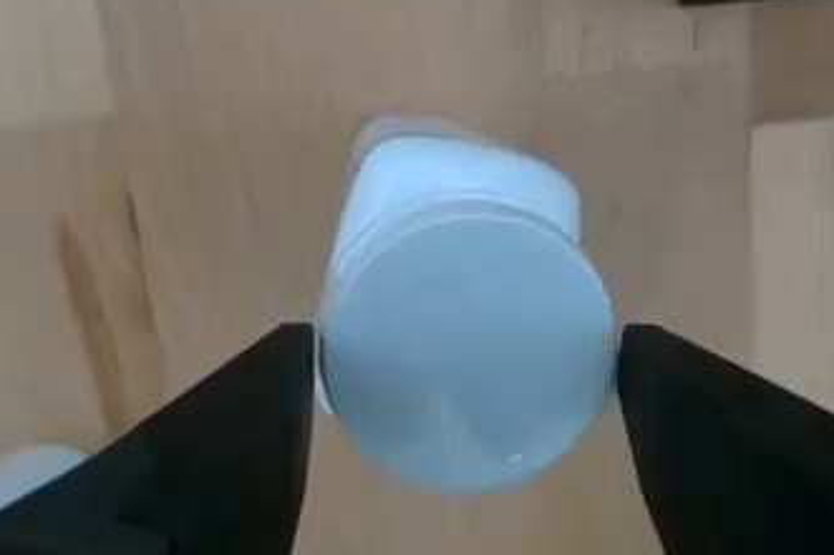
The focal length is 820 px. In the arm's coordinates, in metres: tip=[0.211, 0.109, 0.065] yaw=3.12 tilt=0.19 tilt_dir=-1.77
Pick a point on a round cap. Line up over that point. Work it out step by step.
Round cap: pixel (354, 362)
Where the gripper would land: (478, 361)
Error right in the image: about -0.017 m
Error up in the image: about 0.004 m
Image right, in the arm's axes = (cos(yaw), sin(yaw)) = (cos(3.12), sin(3.12)) = (-1.000, 0.022)
Image up, in the arm's axes = (-sin(yaw), cos(yaw)) = (-0.022, -1.000)
Move = error right * image right + error up * image up = -0.017 * (-1.000, 0.022) + 0.004 * (-0.022, -1.000) = (0.017, -0.004) m
New position = tip + move = (0.211, 0.109) + (0.017, -0.004) = (0.228, 0.105) m
Length of the move = sqrt(0.017^2 + (-0.004)^2) = 0.017 m
Lined up before the move (within 0.02 m)? 0.017 < 0.02, so yes
